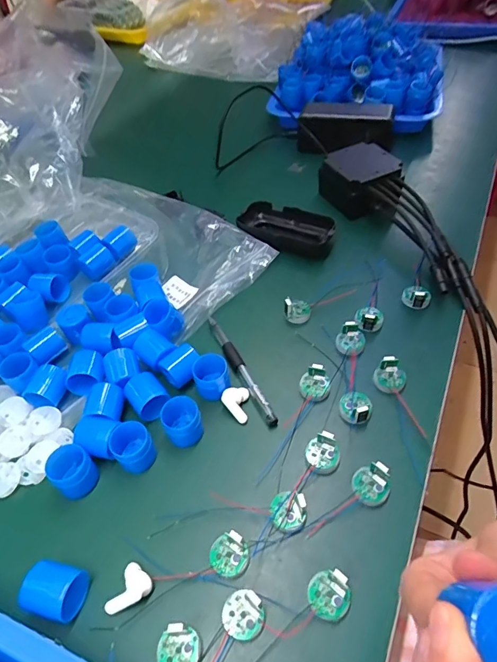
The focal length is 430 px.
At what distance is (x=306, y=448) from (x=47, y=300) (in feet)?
1.00

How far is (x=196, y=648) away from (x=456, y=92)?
88.8cm

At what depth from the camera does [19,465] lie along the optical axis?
334mm

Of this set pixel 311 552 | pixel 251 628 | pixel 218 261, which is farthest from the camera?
pixel 218 261

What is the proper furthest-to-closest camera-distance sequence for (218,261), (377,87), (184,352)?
(377,87)
(218,261)
(184,352)

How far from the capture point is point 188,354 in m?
0.36

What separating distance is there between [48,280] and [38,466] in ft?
0.66

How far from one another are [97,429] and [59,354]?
12.0 cm

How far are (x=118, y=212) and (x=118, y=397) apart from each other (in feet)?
0.98

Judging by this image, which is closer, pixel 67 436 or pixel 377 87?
pixel 67 436

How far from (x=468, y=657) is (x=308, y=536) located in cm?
18.7

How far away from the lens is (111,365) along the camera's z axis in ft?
1.20

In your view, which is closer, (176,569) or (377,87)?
(176,569)

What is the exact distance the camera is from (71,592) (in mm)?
263

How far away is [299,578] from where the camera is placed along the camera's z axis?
272 mm

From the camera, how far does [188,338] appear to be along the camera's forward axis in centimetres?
41.3

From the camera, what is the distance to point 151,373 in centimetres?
36.5

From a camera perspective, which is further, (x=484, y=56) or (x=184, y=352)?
(x=484, y=56)

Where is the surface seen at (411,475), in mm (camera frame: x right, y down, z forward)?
(116, 103, 303)

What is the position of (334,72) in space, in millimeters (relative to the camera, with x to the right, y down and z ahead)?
(131, -396, 651)

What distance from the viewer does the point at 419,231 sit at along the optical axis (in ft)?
1.49

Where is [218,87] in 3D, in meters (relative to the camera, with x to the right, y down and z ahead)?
(-0.060, -0.485, 0.847)

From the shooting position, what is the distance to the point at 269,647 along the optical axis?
25.1 cm
